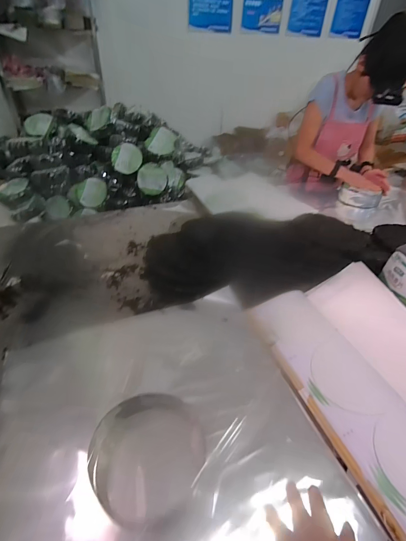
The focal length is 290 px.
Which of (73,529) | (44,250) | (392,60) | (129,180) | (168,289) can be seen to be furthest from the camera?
(129,180)

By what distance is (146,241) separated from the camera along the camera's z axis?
97.2cm

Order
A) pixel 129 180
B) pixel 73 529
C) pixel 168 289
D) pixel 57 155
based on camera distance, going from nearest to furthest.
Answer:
pixel 73 529
pixel 168 289
pixel 57 155
pixel 129 180

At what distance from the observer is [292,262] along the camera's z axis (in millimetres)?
794

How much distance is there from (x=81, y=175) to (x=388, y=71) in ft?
4.670

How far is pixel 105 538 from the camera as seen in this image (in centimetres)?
42.3

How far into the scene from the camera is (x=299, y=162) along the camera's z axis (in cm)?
135.0

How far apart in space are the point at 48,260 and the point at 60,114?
1170 mm

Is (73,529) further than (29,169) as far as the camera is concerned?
No

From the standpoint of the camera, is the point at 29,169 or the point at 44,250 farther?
the point at 29,169

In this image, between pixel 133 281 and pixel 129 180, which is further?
pixel 129 180

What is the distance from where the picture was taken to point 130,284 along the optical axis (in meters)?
0.807

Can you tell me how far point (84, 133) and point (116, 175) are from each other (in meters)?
0.291

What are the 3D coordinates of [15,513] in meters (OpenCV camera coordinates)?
(-0.271, 0.352, 0.415)

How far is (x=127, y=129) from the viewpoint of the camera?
5.198 ft

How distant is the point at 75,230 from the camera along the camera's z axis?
40.98 inches

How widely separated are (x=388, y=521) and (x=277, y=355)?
28.7 cm

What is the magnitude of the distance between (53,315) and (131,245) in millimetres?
337

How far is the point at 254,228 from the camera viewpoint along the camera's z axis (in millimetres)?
781

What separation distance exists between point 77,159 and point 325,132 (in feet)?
4.041

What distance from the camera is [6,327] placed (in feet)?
2.319

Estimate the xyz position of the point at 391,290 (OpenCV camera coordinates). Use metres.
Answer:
(0.449, 0.048, 0.681)

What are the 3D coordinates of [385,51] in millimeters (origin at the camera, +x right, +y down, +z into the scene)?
(696, -835, 1090)
